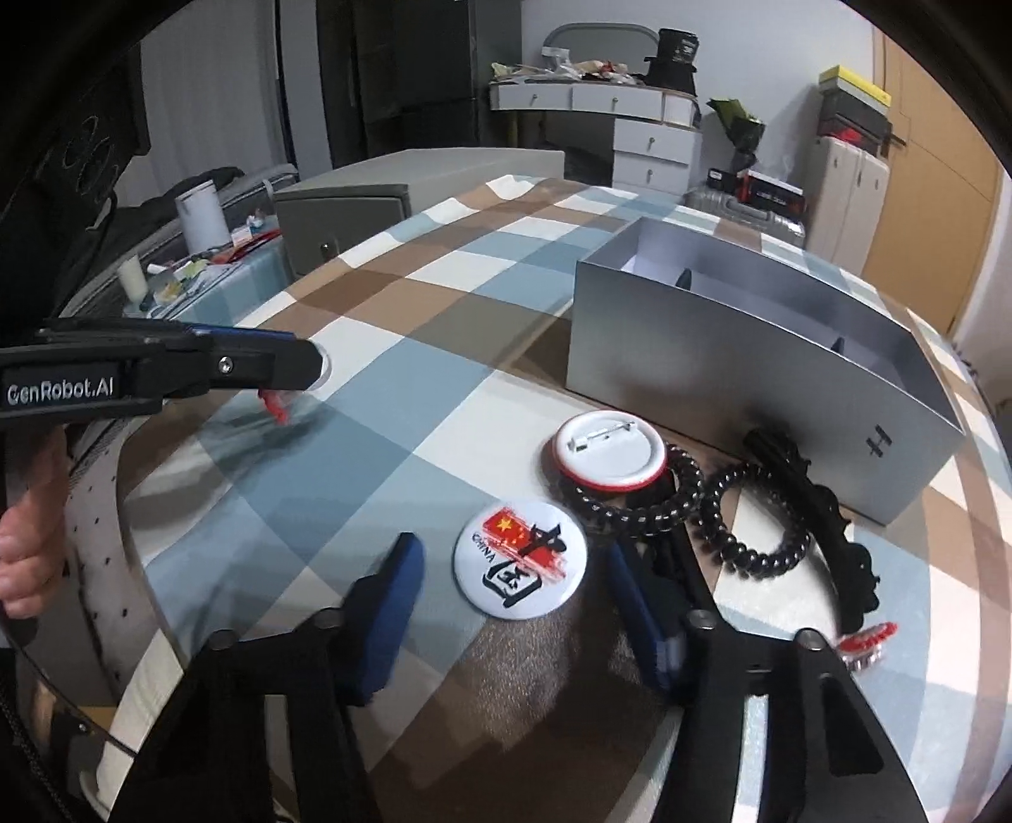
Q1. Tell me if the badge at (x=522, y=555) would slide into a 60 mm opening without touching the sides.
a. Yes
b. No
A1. a. Yes

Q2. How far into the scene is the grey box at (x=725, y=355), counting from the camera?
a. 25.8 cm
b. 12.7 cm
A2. b. 12.7 cm

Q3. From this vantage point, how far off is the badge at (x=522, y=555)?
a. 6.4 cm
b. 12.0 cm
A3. b. 12.0 cm

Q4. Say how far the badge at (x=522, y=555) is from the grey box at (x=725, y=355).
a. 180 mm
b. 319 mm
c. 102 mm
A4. c. 102 mm

